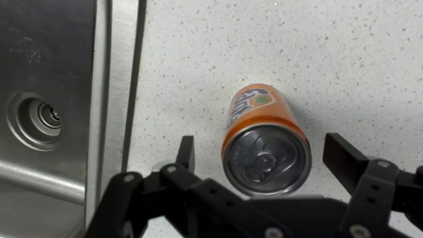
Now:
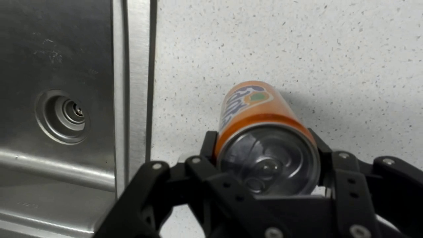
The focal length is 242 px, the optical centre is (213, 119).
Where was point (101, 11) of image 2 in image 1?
[87, 12]
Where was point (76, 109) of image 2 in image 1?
[53, 113]
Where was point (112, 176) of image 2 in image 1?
[84, 188]
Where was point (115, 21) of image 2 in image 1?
[97, 26]
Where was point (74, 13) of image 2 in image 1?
[58, 12]
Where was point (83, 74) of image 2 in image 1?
[62, 77]
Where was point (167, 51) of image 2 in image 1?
[152, 62]
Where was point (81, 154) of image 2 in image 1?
[53, 162]
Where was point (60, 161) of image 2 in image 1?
[29, 168]
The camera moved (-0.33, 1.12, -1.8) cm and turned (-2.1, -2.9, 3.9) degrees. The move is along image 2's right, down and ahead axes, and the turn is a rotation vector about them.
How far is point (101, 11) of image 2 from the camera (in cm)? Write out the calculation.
In image 1: (87, 12)
Lens distortion: small
With the camera's turn undone = (87, 12) rotated by (2.1, 2.9, -3.9) degrees = (93, 13)
Parallax in x = 93 - 101 = -8 px, too small to triangulate
Depth: about 37.6 cm
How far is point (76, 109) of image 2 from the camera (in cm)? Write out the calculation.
In image 1: (53, 113)
Lens distortion: small
With the camera's turn undone = (53, 113) rotated by (2.1, 2.9, -3.9) degrees = (70, 115)
Parallax in x = 70 - 76 = -6 px, too small to triangulate
Depth: about 46.5 cm
